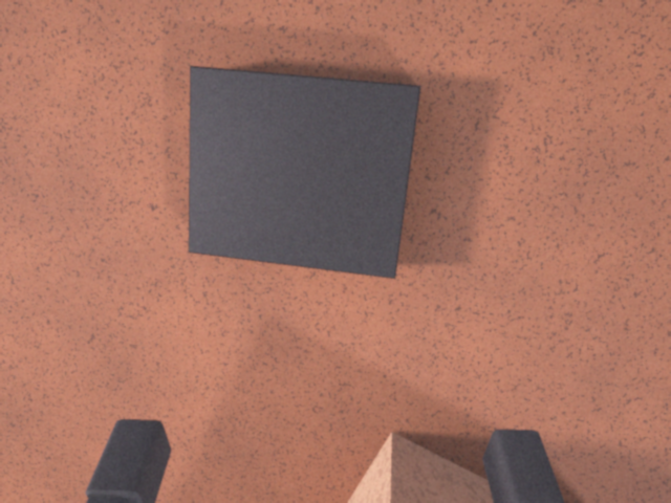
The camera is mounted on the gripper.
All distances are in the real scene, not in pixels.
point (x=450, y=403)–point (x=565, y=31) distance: 17.0 centimetres
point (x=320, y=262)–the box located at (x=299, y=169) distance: 4.0 centimetres
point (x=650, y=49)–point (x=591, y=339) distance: 12.2 centimetres
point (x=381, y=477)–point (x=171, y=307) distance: 13.0 centimetres
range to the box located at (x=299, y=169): 19.1 centimetres
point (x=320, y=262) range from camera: 20.0 centimetres
